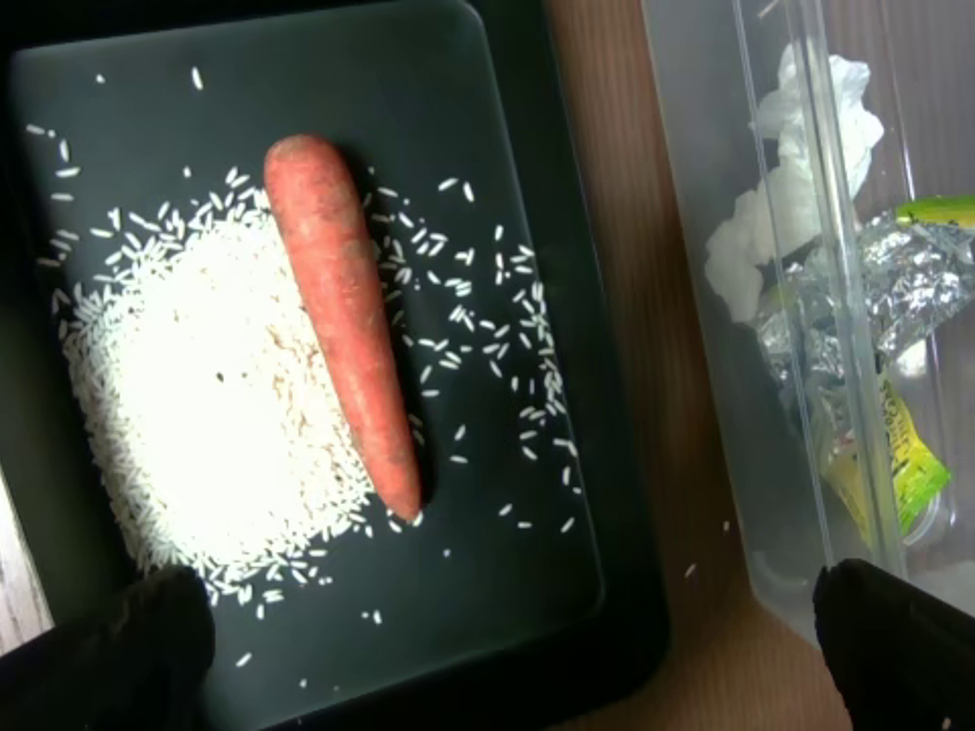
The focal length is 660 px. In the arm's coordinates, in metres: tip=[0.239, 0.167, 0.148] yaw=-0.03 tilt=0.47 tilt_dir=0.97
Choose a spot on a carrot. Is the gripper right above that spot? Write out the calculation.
Carrot: at (307, 175)
Where the gripper would land: (400, 437)
Offset right in the image ~ -0.030 m
Offset up in the image ~ 0.087 m
Image right, in the arm's axes = (cos(yaw), sin(yaw)) = (cos(-0.03), sin(-0.03)) = (1.000, -0.030)
Image up, in the arm's axes = (-sin(yaw), cos(yaw)) = (0.030, 1.000)
Move = offset right * image right + offset up * image up = -0.030 * (1.000, -0.030) + 0.087 * (0.030, 1.000) = (-0.027, 0.088) m
Target = tip + move = (0.239, 0.167) + (-0.027, 0.088) = (0.212, 0.255) m
Distance to move = sqrt((-0.027)**2 + 0.088**2) = 0.092 m
Lined up (within 0.02 m)? 0.092 >= 0.02, so no
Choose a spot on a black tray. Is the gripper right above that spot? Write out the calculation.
Black tray: at (518, 638)
Where the gripper would land: (400, 437)
Offset right in the image ~ 0.049 m
Offset up in the image ~ -0.088 m
Image right, in the arm's axes = (cos(yaw), sin(yaw)) = (cos(-0.03), sin(-0.03)) = (1.000, -0.030)
Image up, in the arm's axes = (-sin(yaw), cos(yaw)) = (0.030, 1.000)
Move = offset right * image right + offset up * image up = 0.049 * (1.000, -0.030) + (-0.088) * (0.030, 1.000) = (0.046, -0.089) m
Target = tip + move = (0.239, 0.167) + (0.046, -0.089) = (0.285, 0.078) m
Distance to move = sqrt(0.046**2 + (-0.089)**2) = 0.100 m
Lined up (within 0.02 m)? 0.100 >= 0.02, so no
